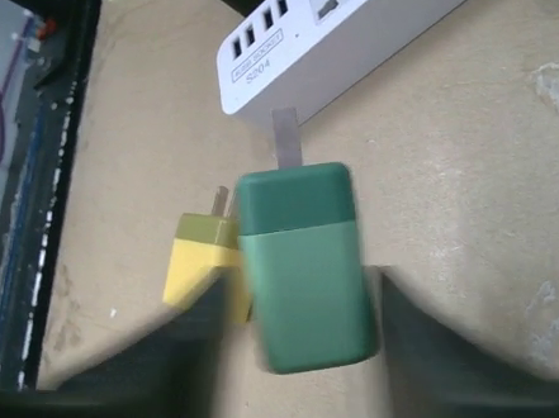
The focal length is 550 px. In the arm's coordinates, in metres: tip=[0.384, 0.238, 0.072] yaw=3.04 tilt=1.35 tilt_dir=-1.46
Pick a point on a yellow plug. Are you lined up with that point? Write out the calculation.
Yellow plug: at (207, 233)
Spot straight below the gripper: (422, 310)
Error right in the picture ≈ -0.090 m
Error up in the picture ≈ 0.043 m
Picture right, in the arm's axes = (cos(yaw), sin(yaw)) = (cos(3.04), sin(3.04)) = (-0.995, 0.101)
Picture up, in the arm's axes = (-sin(yaw), cos(yaw)) = (-0.101, -0.995)
Move = error right * picture right + error up * picture up = -0.090 * (-0.995, 0.101) + 0.043 * (-0.101, -0.995) = (0.085, -0.052) m
Goal = tip + move = (0.384, 0.238) + (0.085, -0.052) = (0.469, 0.186) m
Distance to move = sqrt(0.085^2 + (-0.052)^2) = 0.100 m
Lined up (within 0.02 m)? 0.100 >= 0.02, so no
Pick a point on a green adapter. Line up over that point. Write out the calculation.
Green adapter: at (297, 199)
Spot straight below the gripper: (422, 310)
Error right in the picture ≈ 0.030 m (measured in the arm's xy plane; from this camera angle, the point appears left of the landing spot)
Error up in the picture ≈ 0.003 m
Picture right, in the arm's axes = (cos(yaw), sin(yaw)) = (cos(3.04), sin(3.04)) = (-0.995, 0.101)
Picture up, in the arm's axes = (-sin(yaw), cos(yaw)) = (-0.101, -0.995)
Move = error right * picture right + error up * picture up = 0.030 * (-0.995, 0.101) + 0.003 * (-0.101, -0.995) = (-0.030, 0.000) m
Goal = tip + move = (0.384, 0.238) + (-0.030, 0.000) = (0.354, 0.238) m
Distance to move = sqrt((-0.030)^2 + 0.000^2) = 0.030 m
Already lined up (within 0.02 m)? 0.030 >= 0.02, so no
